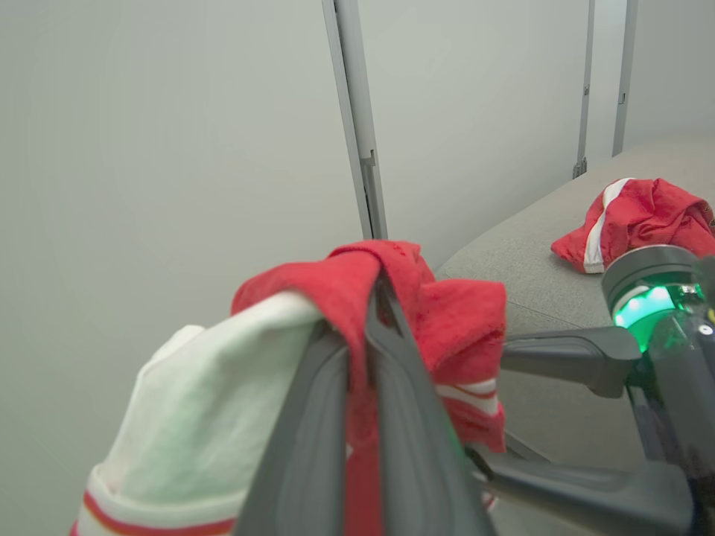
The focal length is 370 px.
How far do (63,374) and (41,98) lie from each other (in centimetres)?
36.6

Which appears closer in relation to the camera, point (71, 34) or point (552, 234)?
point (71, 34)

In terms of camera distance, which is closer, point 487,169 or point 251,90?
point 251,90

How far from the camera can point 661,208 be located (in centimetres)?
42.1

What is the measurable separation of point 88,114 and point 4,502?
0.56 meters

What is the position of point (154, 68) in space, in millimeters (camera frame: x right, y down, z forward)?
(-275, -272, 486)

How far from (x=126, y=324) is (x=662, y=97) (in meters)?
1.64

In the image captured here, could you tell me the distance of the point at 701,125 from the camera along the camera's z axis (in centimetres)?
107.5

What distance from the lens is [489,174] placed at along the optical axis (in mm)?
1072

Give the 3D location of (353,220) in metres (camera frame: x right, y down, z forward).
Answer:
(-0.007, -0.103, 0.785)

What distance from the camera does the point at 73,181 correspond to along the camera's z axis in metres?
0.47

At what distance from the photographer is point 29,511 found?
530 millimetres

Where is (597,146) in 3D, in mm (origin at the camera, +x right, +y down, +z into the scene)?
(978, -496, 1416)

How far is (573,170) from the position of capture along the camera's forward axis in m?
1.46

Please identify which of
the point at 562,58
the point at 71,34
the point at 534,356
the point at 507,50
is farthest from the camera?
the point at 562,58

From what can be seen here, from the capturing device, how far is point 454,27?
0.81 metres

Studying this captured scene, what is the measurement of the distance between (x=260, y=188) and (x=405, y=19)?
468mm

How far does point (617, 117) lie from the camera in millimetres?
1313

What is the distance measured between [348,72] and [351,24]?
81 millimetres

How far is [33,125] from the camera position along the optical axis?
0.42 m

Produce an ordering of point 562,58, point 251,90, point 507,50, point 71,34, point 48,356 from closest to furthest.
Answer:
point 71,34 < point 48,356 < point 251,90 < point 507,50 < point 562,58

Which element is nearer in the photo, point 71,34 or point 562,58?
point 71,34

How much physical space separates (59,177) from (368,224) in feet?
1.77
